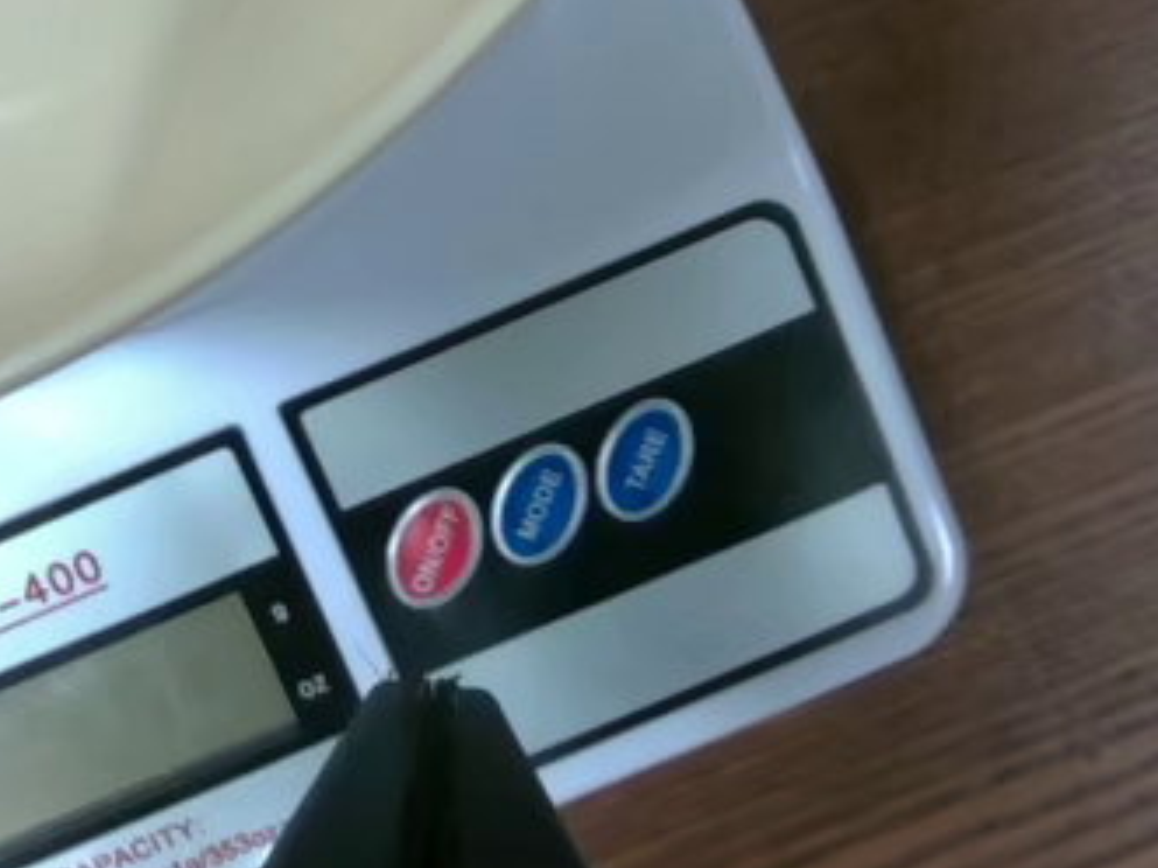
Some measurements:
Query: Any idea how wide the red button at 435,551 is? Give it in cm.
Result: 1.5 centimetres
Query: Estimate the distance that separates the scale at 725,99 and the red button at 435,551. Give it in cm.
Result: 6.7 centimetres
